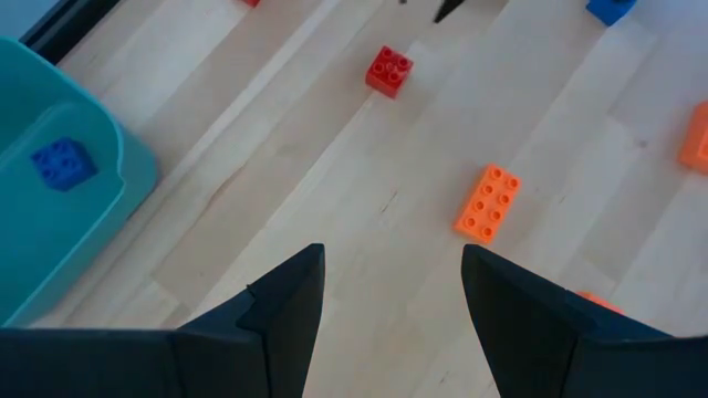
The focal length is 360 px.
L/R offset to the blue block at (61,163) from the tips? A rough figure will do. left: 25 centimetres
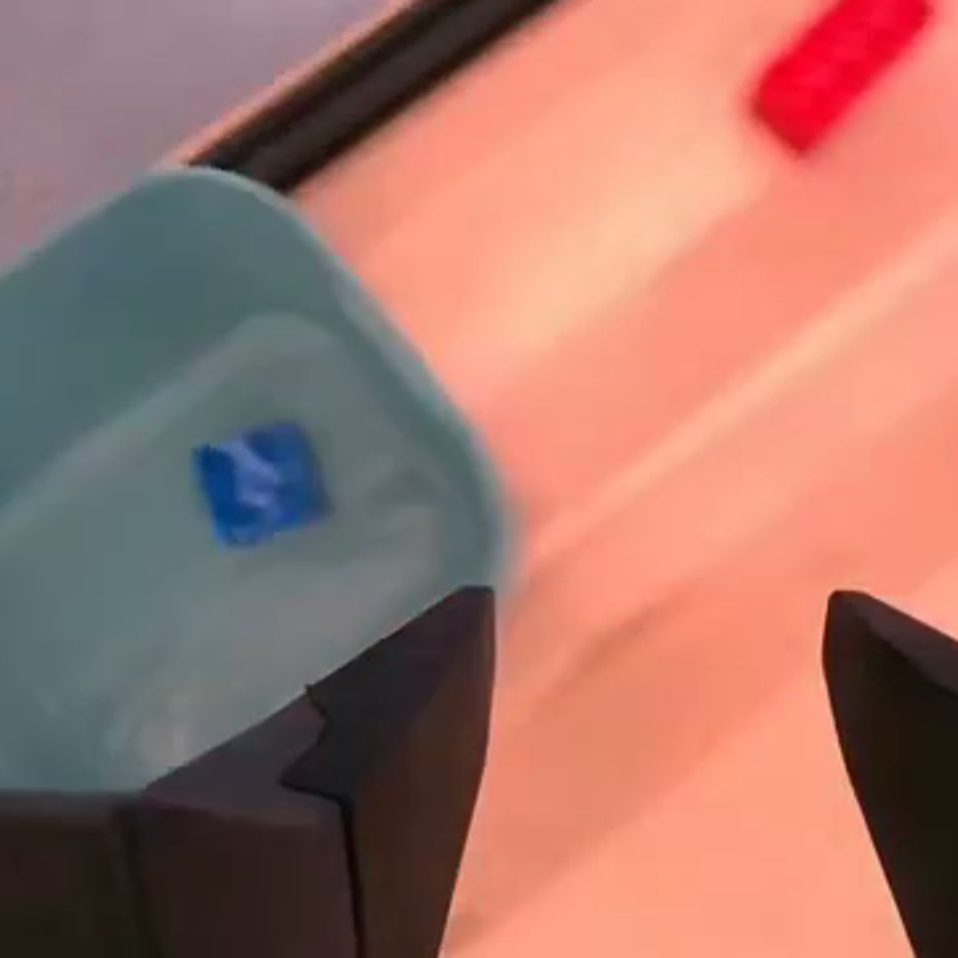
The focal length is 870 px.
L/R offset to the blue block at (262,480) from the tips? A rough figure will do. left: 11 centimetres
